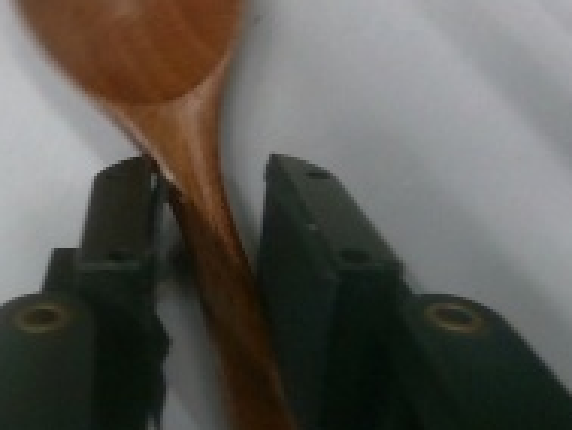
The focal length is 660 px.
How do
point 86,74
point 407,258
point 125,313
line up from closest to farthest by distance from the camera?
point 125,313 < point 86,74 < point 407,258

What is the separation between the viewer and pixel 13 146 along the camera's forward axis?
0.110 meters

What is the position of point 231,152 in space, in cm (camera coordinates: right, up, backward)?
(-1.0, 1.1, -11.3)

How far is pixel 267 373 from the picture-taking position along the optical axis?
0.090 m

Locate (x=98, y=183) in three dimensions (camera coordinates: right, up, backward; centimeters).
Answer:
(-2.6, 0.4, -8.8)

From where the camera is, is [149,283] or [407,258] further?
[407,258]

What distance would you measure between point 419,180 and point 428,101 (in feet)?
0.049

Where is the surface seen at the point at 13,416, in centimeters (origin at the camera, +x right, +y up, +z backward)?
(-2.2, -1.7, -5.2)

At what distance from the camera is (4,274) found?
0.347 ft

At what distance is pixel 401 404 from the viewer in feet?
0.236

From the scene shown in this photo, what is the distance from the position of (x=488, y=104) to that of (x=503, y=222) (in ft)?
0.070

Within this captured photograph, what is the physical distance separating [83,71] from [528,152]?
7.8cm

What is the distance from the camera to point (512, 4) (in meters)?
0.131

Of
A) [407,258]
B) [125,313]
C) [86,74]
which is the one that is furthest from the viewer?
[407,258]

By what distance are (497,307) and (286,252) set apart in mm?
49

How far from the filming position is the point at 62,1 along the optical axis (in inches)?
3.72

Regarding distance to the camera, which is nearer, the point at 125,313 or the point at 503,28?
the point at 125,313

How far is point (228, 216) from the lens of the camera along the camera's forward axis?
9.5 centimetres

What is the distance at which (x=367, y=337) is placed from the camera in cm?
7.4

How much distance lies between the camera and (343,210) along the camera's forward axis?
0.082 meters

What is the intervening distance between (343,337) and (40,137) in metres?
0.068

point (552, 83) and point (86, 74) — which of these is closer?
point (86, 74)
